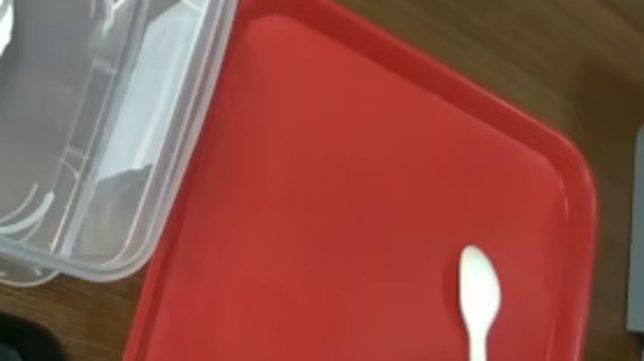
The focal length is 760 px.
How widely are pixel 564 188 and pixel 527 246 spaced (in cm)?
5.7

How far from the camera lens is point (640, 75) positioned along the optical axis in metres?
0.613

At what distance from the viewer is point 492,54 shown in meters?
0.523

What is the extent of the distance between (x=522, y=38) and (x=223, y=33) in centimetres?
31.0

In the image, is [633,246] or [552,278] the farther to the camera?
[633,246]

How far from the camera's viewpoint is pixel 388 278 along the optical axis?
43.8 cm

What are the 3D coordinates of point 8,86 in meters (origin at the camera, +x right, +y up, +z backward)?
(-0.144, 0.043, -0.333)

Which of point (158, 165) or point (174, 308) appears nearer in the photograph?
point (158, 165)

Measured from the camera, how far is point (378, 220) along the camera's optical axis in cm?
44.2

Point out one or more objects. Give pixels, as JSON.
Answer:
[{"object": "clear bin", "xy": [170, 8]}]

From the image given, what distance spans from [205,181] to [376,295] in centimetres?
12.2

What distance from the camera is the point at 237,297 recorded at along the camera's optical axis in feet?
1.254

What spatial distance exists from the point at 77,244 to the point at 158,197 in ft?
0.299

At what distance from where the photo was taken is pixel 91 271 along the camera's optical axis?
25.3cm

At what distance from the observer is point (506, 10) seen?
53.8 centimetres

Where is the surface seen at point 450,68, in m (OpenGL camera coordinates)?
(0.080, 0.071, -0.497)

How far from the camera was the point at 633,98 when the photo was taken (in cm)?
60.2

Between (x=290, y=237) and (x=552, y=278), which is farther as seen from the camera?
(x=552, y=278)
